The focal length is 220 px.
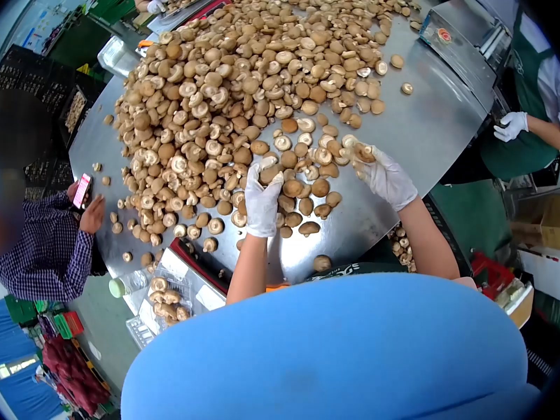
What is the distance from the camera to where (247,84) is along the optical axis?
44.6 centimetres

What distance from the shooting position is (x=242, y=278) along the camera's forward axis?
0.396m

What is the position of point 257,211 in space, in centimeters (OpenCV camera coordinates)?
(-4.1, 0.2, 39.3)

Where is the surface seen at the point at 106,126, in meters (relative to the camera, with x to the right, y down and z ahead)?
(-0.732, -0.364, 0.646)

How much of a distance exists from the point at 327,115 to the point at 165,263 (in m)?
0.562

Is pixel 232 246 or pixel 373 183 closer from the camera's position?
pixel 373 183

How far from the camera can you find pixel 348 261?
0.526 m

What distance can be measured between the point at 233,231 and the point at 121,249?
47.4 cm

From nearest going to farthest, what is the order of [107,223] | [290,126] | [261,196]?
[261,196] → [290,126] → [107,223]

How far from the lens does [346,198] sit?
509mm

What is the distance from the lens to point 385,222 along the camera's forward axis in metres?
0.552

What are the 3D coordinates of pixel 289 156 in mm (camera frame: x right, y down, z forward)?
(25, -131, 514)

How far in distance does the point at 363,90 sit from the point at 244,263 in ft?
1.652

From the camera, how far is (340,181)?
512 mm

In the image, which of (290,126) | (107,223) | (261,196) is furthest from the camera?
(107,223)

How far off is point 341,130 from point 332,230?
25.5 centimetres

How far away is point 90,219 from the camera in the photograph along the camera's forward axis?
20.24 inches

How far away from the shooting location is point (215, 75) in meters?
0.397

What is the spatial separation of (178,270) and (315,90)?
1.835ft

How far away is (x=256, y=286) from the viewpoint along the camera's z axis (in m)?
0.404

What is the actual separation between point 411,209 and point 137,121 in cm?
63.5

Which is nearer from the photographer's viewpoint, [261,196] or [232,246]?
[261,196]
